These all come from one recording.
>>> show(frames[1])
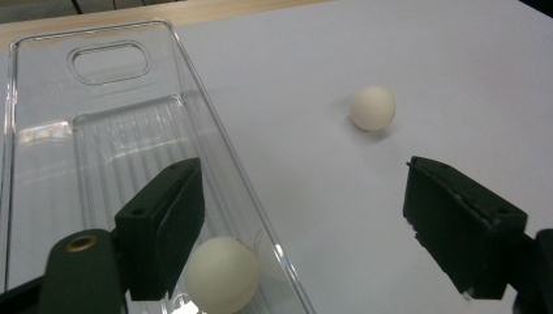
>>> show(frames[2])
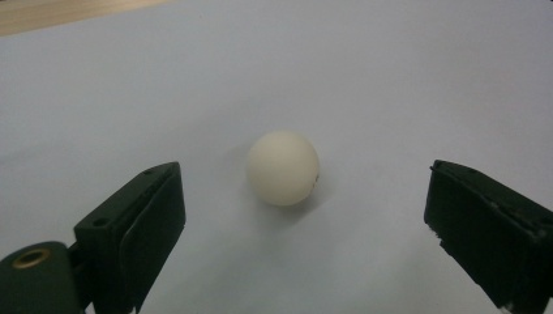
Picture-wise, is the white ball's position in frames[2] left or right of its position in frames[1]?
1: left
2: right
1

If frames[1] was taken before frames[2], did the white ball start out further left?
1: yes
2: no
2

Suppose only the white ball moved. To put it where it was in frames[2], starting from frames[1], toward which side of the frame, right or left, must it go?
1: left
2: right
1

